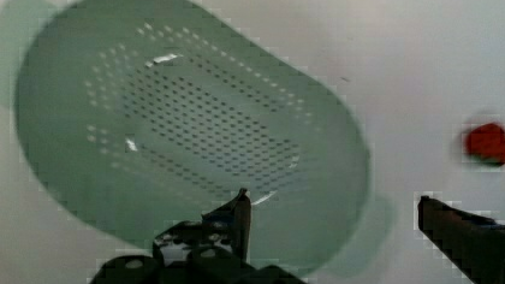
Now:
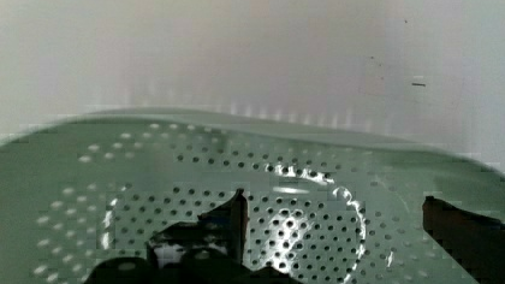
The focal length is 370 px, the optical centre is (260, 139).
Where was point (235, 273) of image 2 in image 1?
on the gripper
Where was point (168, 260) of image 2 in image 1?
on the gripper
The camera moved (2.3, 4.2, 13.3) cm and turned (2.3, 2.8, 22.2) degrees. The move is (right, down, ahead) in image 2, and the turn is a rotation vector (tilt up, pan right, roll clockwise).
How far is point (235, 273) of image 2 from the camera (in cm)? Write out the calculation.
Same point in image 1: it moves with the camera, so can't triangulate
Depth: about 9.2 cm
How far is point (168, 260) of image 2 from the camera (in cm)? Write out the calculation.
Same point in image 1: it moves with the camera, so can't triangulate
Depth: about 10.6 cm
